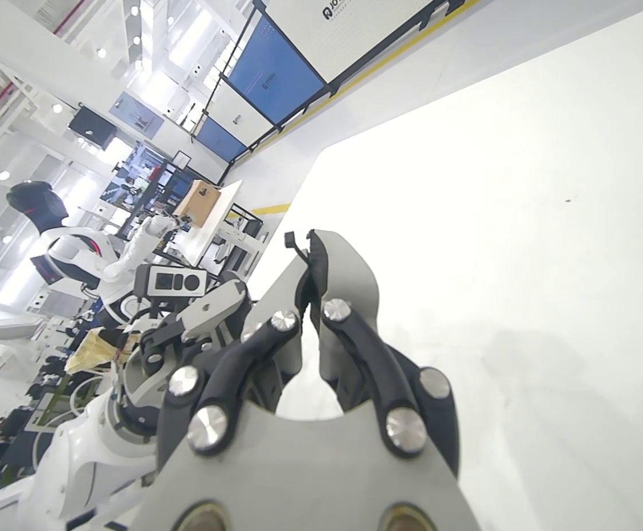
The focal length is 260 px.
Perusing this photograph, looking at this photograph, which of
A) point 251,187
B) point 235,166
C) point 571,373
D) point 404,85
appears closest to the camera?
point 571,373

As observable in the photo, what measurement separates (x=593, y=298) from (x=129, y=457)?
0.437m

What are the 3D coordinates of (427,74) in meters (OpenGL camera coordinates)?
(0.766, 1.385, -1.703)

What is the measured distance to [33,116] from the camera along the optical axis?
3.635 metres

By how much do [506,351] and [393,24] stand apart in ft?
9.617

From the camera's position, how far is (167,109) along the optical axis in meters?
4.534

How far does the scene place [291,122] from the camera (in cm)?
370.6

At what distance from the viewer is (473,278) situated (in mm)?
256

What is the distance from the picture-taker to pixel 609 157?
0.678 ft

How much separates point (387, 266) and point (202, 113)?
5.266 m

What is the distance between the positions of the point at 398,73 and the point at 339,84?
3.313ft

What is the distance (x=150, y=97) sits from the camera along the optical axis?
173.09 inches

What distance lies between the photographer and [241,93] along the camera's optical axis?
345.5 centimetres

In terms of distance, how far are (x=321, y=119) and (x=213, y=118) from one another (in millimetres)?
2490

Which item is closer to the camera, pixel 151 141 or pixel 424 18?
pixel 424 18

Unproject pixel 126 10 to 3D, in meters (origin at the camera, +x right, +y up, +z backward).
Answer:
(-3.003, 3.946, -3.711)

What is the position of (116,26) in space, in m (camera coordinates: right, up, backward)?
(-3.173, 3.726, -3.762)

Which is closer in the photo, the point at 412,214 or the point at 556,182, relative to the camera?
the point at 556,182

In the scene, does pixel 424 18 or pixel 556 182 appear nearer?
pixel 556 182

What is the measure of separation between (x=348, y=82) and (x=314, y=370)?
327.2 centimetres

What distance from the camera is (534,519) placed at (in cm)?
16.9

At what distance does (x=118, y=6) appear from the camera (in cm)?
361.4

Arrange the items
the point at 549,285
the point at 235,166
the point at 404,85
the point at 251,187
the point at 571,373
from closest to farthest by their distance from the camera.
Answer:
the point at 571,373 < the point at 549,285 < the point at 404,85 < the point at 251,187 < the point at 235,166
